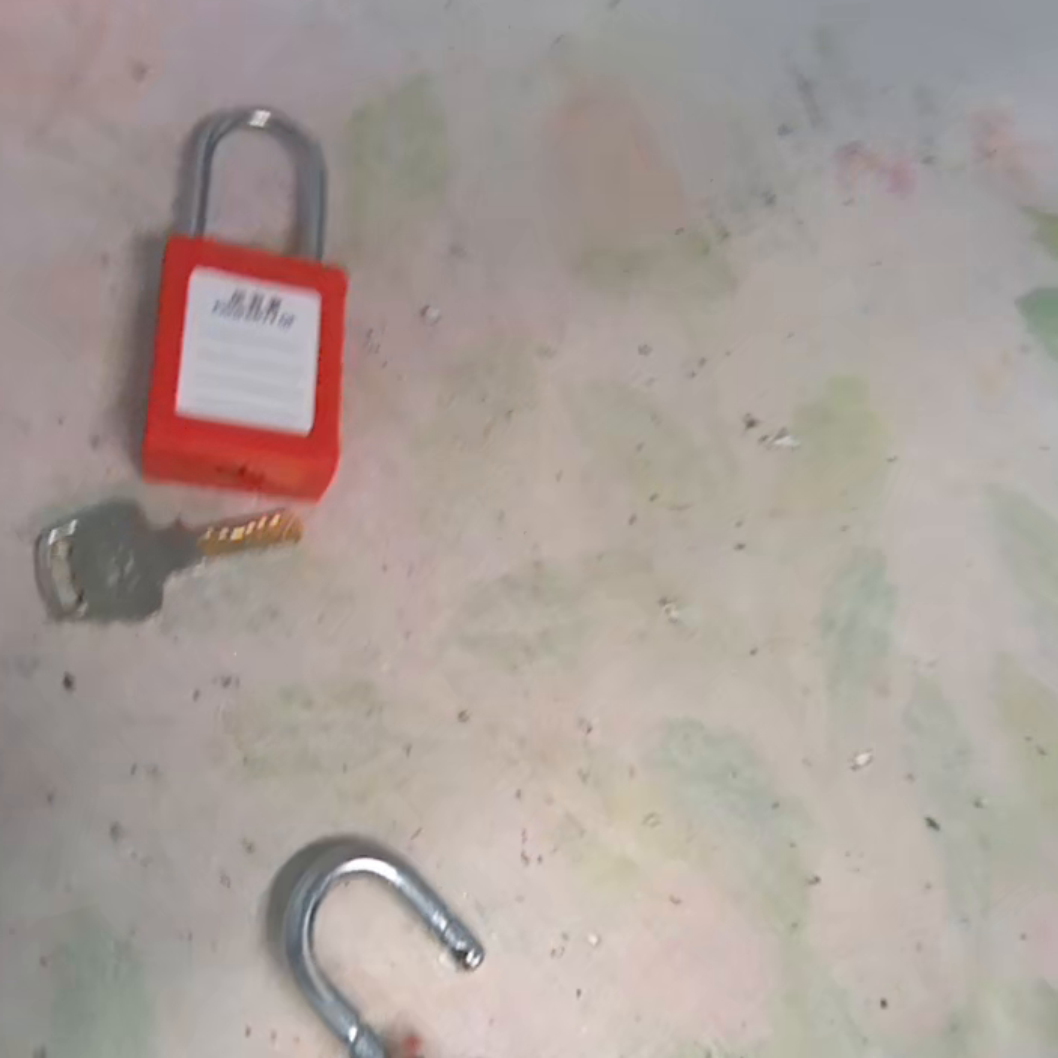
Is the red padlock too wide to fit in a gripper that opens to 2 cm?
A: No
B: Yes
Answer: B
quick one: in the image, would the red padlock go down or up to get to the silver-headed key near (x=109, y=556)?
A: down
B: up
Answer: A
